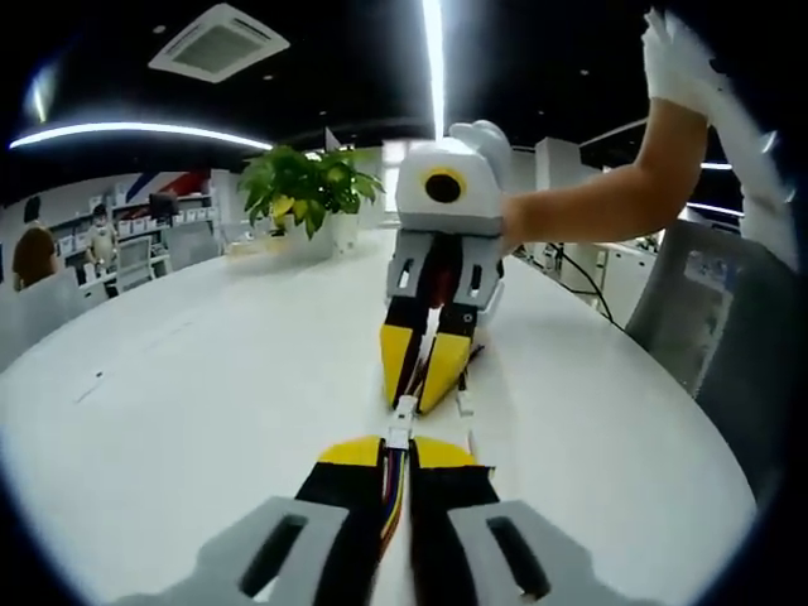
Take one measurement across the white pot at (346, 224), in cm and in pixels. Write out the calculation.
Actual size ≈ 10.0 cm
Opposite edges: (345, 213), (345, 253)
Apparent size = 253 - 213 = 40 px
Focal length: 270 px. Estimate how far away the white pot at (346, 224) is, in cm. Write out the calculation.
Distance from the camera = focal length * actual size / apparent size = 270 * 10.0 / 40 = 67.5 cm
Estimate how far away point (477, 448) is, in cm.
12.5
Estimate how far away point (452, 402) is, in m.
0.164
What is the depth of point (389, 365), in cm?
16.0
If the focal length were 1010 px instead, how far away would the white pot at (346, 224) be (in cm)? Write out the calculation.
Distance from the camera = focal length * actual size / apparent size = 1010 * 10.0 / 40 = 252.5 cm
